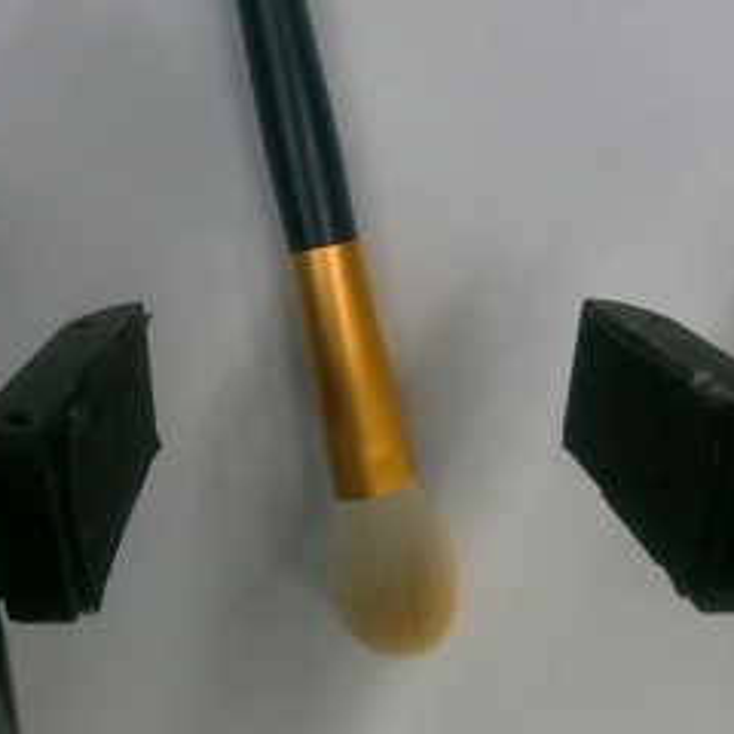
required jaw opening for the ferrule: 1.4 centimetres.
the ferrule distance from lens: 11.6 centimetres.
the ferrule max extent: 4.5 centimetres.
